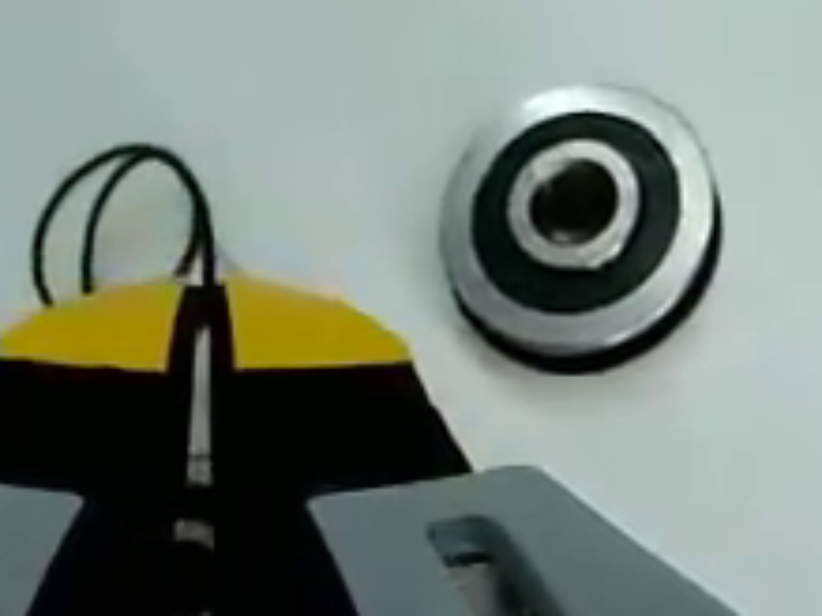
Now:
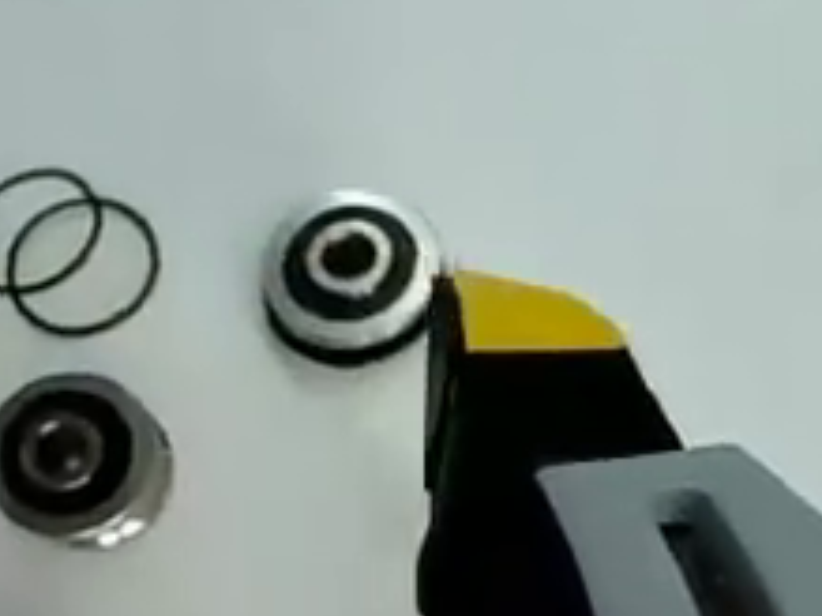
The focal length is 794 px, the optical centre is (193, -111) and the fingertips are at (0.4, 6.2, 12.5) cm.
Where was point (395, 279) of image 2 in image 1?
[655, 223]
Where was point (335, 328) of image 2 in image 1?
[571, 324]
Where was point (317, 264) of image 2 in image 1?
[525, 224]
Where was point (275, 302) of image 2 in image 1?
[470, 293]
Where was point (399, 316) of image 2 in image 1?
[670, 280]
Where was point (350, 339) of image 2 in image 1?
[598, 337]
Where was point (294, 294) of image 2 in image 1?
[497, 279]
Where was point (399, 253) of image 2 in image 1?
[649, 178]
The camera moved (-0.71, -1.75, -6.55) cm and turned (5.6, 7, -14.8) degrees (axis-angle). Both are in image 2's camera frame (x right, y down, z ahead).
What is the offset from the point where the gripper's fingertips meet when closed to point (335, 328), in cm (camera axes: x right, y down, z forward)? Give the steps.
Same point in image 1: (571, 324)
Lens distortion: noticeable, but triangulation still works here
Corrected for the turn = (571, 324) rotated by (-5.6, -7, 14.8) degrees = (345, 483)
Shift in y = 483 − 328 = 155 px
Pixels from centre = 483 − (-111) = 594 px
Depth = (focal length × move down − pixels from centre × move ahead) / shift = (794 × (-1.75) − 594 × (-6.55)) / 155 = (-1389.5 − (-3890.7)) / 155 = 2501.2 / 155 = 16.1 cm
Right of the camera ≈ 3.3 cm
Down from the camera ≈ 10.1 cm
Offset = (right, down, depth) − fingertips = (3.3, 10.1, 16.1) − (0.4, 6.2, 12.5) = (2.9, 3.9, 3.6) cm
Is that point where the fingertips would close? no
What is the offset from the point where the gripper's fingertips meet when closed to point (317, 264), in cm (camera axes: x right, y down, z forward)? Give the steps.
Same point in image 1: (525, 224)
Lens distortion: noticeable, but triangulation still works here
Corrected for the turn = (525, 224) rotated by (-5.6, -7, 14.8) degrees = (325, 369)
Shift in y = 369 − 264 = 105 px
Pixels from centre = 369 − (-111) = 480 px
Depth = (focal length × move down − pixels from centre × move ahead) / shift = (794 × (-1.75) − 480 × (-6.55)) / 105 = (-1389.5 − (-3144)) / 105 = 1754.5 / 105 = 16.7 cm
Right of the camera ≈ 2.8 cm
Down from the camera ≈ 8.6 cm
Offset = (right, down, depth) − fingertips = (2.8, 8.6, 16.7) − (0.4, 6.2, 12.5) = (2.4, 2.4, 4.2) cm
Is that point where the fingertips would close? no
